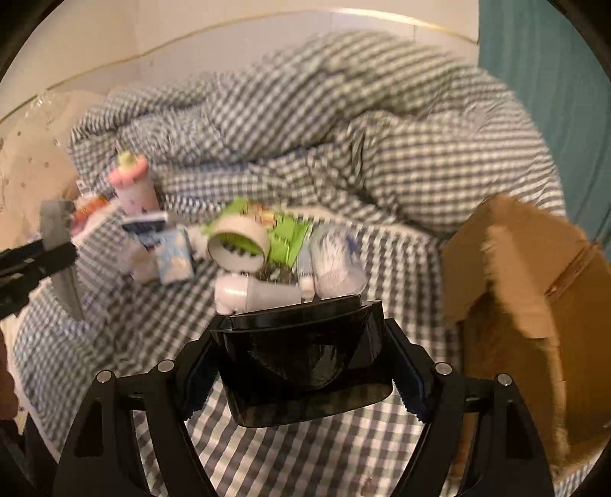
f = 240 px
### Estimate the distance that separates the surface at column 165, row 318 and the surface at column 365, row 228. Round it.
33 centimeters

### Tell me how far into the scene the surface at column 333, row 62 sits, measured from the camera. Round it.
25 centimeters

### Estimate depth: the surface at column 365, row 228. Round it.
38 centimeters

